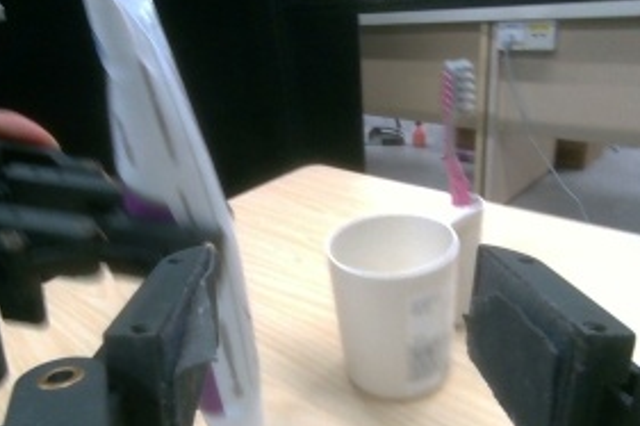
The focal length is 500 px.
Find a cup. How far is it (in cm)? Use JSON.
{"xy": [392, 251], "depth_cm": 32.7}
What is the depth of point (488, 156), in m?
1.68
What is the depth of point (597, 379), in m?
0.07
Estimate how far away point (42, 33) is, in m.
0.81
